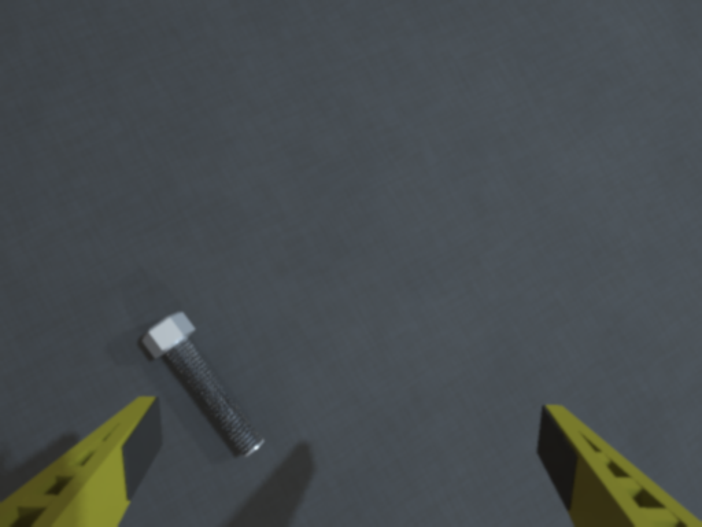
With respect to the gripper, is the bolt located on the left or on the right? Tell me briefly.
My answer: left.
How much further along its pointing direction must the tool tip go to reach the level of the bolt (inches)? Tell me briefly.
Roughly 3.2 inches ahead of the tips.
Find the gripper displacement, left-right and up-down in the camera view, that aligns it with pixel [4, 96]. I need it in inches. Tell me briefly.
Translate 5.5 inches to the left and 2.9 inches up.
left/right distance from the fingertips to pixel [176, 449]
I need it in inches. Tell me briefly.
2.6 inches to the left to line up with pixel [176, 449].
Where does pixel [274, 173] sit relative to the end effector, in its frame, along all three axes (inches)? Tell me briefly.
Should be 1.3 inches to the left, 1.6 inches up and 5.2 inches forward.
